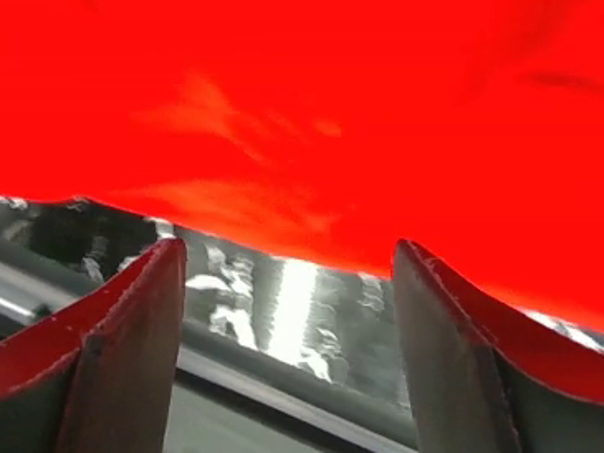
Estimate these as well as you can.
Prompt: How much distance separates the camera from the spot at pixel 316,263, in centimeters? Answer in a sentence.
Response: The spot at pixel 316,263 has a depth from the camera of 23.7 centimeters.

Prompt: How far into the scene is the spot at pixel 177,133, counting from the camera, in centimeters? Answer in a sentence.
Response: From where the picture was taken, the spot at pixel 177,133 is about 22.4 centimeters away.

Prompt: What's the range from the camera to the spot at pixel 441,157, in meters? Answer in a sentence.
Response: The estimated depth of the spot at pixel 441,157 from the camera is 0.196 meters.

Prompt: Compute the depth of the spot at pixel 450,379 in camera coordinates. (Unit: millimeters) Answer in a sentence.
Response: In this image, the depth of the spot at pixel 450,379 is roughly 100 millimeters.

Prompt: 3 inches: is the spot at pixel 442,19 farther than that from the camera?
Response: yes

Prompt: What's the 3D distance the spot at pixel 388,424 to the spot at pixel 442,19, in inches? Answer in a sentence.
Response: The direct distance between the spot at pixel 388,424 and the spot at pixel 442,19 works out to 6.7 inches.

